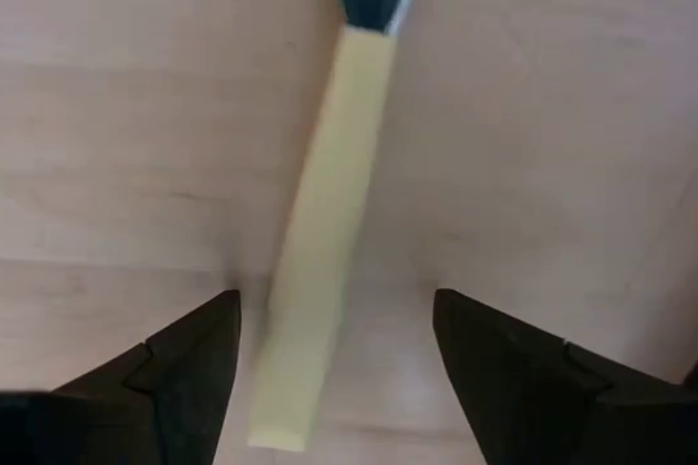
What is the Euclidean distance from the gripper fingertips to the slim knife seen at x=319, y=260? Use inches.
My estimate: 0.5 inches.
